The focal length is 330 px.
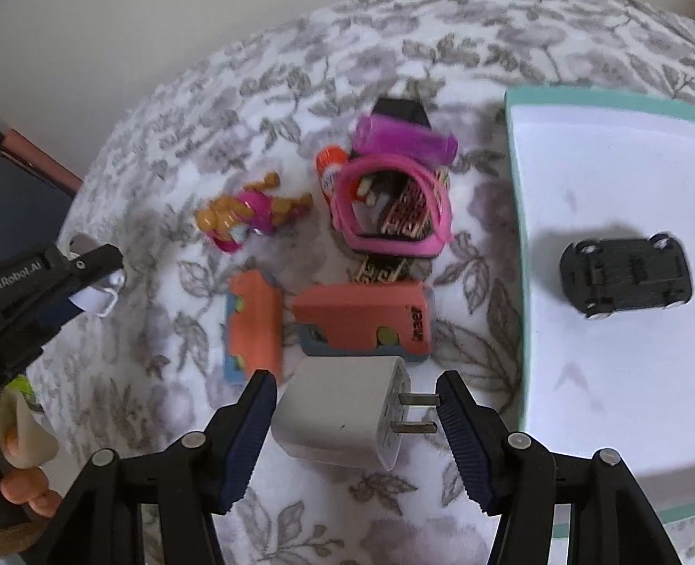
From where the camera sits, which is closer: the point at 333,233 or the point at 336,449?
the point at 336,449

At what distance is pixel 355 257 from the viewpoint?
0.196 m

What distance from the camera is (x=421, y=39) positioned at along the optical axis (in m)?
0.245

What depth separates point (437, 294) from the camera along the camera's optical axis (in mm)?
169

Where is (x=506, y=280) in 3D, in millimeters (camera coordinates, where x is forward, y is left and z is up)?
(156, -82, 2)

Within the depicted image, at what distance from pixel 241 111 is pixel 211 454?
349 millimetres

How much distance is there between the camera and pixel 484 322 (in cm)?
15.4

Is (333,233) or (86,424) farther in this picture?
(86,424)

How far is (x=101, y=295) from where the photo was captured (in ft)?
0.533

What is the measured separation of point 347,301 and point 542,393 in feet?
0.341

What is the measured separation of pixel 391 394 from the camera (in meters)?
0.107

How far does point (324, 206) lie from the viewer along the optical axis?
0.718 ft

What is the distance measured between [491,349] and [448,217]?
6.7cm

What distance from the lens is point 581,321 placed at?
0.130m

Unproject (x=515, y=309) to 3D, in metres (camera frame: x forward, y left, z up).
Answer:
(0.150, -0.084, -0.013)

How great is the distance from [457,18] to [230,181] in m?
0.280

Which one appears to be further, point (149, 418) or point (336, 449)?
point (149, 418)

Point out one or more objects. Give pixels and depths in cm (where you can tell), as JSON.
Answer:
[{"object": "black block", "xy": [400, 109], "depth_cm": 17.0}, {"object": "orange tube", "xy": [330, 169]}, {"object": "pink frame toy", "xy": [392, 201]}, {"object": "orange-and-blue card", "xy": [253, 330], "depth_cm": 18.4}, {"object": "orange box", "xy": [362, 314], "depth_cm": 15.0}, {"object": "black toy car", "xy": [624, 276], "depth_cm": 10.6}]
